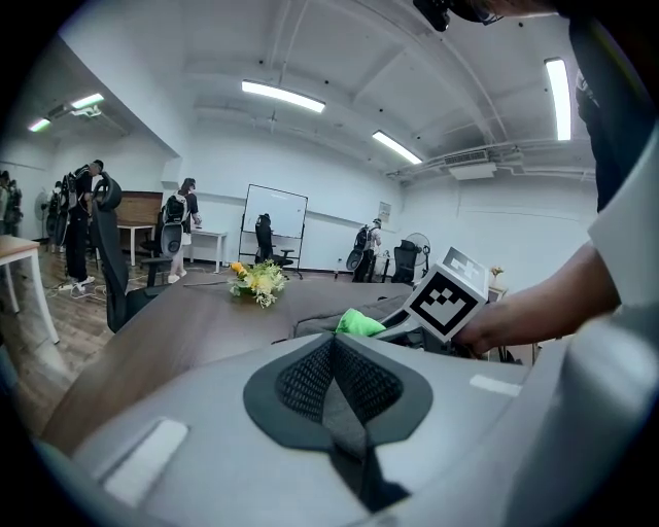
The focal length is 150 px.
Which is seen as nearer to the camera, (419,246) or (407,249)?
(407,249)

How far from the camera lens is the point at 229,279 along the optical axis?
0.424 m

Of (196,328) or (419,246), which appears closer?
(196,328)

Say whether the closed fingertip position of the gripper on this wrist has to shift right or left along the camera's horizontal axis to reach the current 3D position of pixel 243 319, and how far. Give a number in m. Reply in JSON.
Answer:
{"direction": "left", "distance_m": 0.221}

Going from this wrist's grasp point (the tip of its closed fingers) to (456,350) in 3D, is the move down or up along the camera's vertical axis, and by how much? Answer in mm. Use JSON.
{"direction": "down", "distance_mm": 60}

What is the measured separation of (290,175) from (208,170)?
171.4cm

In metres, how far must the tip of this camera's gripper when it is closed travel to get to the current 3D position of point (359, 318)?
0.164

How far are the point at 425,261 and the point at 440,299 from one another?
3.384 metres

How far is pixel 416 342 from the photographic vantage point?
0.174 meters

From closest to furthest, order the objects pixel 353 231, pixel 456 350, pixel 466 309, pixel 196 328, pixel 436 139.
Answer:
pixel 466 309 < pixel 456 350 < pixel 196 328 < pixel 436 139 < pixel 353 231

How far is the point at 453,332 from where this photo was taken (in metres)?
0.124

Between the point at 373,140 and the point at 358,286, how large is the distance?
139.74 inches

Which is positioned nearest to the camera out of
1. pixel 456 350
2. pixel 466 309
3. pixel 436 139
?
pixel 466 309

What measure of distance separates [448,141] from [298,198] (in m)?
3.362

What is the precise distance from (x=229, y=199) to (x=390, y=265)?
434.1cm

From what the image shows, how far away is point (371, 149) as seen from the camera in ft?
10.621

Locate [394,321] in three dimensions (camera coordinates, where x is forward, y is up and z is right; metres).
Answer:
(0.259, -0.115, 0.115)

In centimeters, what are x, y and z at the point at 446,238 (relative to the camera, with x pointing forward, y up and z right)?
(324.1, 49.0, 276.7)

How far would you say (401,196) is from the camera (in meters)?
4.412

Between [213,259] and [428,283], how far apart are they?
150.54 inches

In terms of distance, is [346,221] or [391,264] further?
[391,264]

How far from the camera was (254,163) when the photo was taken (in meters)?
2.694

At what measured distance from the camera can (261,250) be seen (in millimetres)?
2339

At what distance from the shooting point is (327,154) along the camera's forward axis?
3250 mm

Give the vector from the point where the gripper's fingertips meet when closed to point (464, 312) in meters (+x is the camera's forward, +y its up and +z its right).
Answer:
(0.007, 0.002, 0.119)

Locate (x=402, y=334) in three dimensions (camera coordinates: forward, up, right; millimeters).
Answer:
(184, -101, 93)

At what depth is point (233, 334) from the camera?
272 mm
